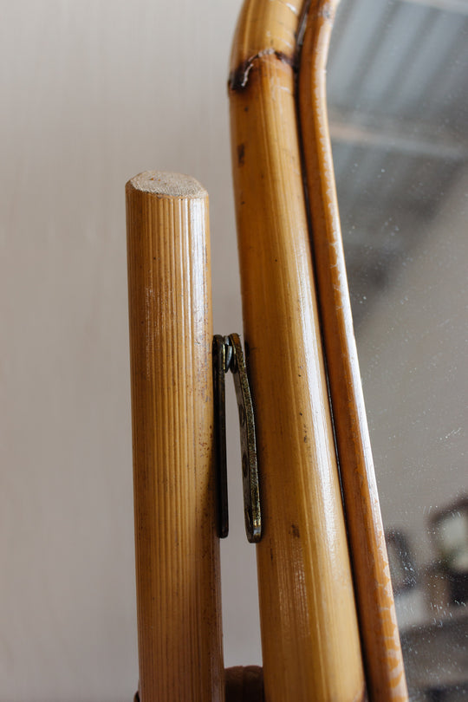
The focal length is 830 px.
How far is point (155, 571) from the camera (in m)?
0.23
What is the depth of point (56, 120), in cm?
36.1
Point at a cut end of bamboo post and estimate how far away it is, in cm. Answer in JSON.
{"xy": [167, 185], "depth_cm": 24.2}
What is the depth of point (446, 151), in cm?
30.3
